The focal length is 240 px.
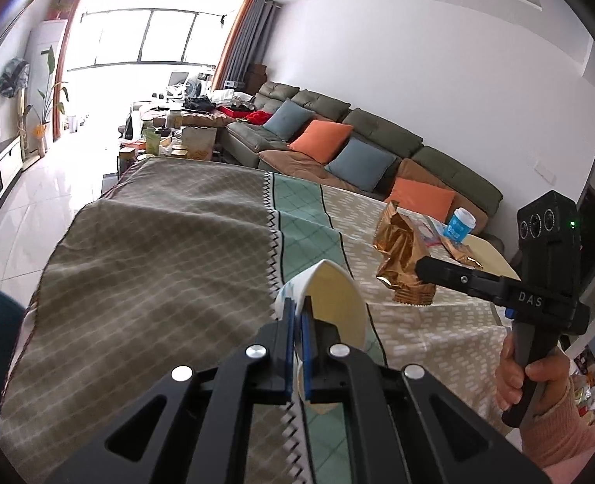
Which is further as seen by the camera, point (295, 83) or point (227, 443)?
point (295, 83)

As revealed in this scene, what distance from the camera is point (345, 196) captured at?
1.368 ft

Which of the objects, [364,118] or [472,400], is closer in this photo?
[472,400]

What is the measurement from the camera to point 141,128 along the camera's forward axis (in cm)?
130.9

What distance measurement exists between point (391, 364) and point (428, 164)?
1.614 metres

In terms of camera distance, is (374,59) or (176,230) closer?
(176,230)

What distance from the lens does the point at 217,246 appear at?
0.747 ft

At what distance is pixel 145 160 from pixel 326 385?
0.402 metres

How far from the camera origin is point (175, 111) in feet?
4.541

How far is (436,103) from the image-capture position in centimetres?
139.9

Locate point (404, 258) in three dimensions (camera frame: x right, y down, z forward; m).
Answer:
(0.087, 0.013, 0.181)

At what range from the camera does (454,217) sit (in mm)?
458

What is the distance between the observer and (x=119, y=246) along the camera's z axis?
0.589ft

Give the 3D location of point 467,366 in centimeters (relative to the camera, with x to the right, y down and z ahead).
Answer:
(19.5, 14.3, 19.7)

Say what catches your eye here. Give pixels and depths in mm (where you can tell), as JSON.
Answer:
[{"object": "quilted tablecloth", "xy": [162, 257], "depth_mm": 195}, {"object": "white paper cup", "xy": [333, 292]}]

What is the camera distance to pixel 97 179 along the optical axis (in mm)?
1416

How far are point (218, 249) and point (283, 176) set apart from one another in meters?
0.207

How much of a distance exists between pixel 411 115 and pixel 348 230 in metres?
1.806
